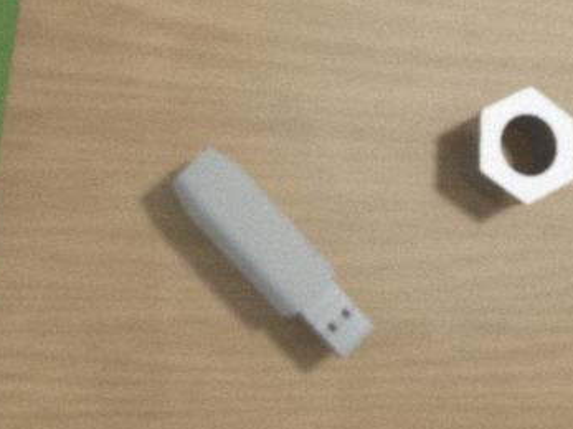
<question>Estimate how far from the lens the plug at column 269, row 249 is. Report lengths in cm. Leave out the unit.</question>
<answer>15.5</answer>
<question>Find out if the nut at column 542, row 139 is farther than 30 cm from the camera
Write 1 for yes and 0 for no.</question>
<answer>0</answer>
<question>What's the depth to the point at column 5, row 216? Report lengths in cm. Leave out the unit.</question>
<answer>15.6</answer>
<question>what's the real distance the point at column 5, row 216 to the point at column 174, row 15
Report lengths in cm. Leave out the unit.</question>
<answer>4.8</answer>
<question>Give me the direct distance from the plug at column 269, row 249 to the nut at column 542, row 139. Report lengths in cm. Leave out the unit.</question>
<answer>6.1</answer>
<question>Has the point at column 73, row 134 got more than 7.4 cm of space between it and the camera? Write 1 for yes and 0 for no.</question>
<answer>1</answer>
<question>Report the point-to-point distance between the point at column 185, row 48 and the point at column 195, row 192. Report lengths in cm. Leave out the unit.</question>
<answer>3.0</answer>
